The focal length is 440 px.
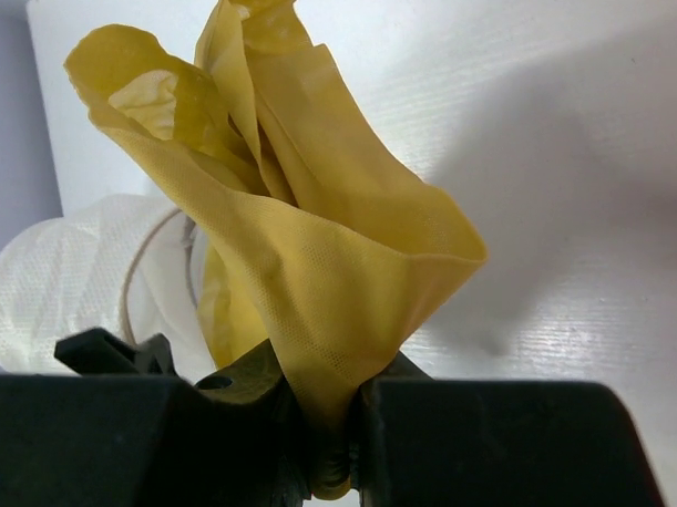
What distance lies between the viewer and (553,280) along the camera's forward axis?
0.730 ft

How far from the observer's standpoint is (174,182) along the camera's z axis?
8.4cm

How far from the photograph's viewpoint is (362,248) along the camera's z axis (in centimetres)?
8.0

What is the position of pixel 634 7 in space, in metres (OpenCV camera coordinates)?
(0.130, -0.108, 0.184)

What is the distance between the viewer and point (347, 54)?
0.935ft

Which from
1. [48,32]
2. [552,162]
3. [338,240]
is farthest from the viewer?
[48,32]

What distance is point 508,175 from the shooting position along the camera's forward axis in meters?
0.230

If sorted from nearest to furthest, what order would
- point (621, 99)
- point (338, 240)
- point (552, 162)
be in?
point (338, 240)
point (621, 99)
point (552, 162)

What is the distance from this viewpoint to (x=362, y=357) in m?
0.087

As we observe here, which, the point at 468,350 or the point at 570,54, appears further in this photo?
the point at 468,350

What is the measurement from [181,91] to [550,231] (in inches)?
7.43

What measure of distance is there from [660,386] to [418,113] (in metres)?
0.189

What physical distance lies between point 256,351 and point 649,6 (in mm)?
217

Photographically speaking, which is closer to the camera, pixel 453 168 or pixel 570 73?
pixel 570 73

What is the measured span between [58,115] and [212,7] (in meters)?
0.366

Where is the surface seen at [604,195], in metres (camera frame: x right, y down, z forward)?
(0.127, -0.028, 0.202)

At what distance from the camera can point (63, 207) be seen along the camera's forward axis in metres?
0.632

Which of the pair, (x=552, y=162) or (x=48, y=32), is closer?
(x=552, y=162)

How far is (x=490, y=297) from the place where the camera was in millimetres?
246

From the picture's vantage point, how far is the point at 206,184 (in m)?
0.084

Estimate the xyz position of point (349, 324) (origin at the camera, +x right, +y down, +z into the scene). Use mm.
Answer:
(2, 13, 81)

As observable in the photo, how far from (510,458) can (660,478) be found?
24.3 centimetres
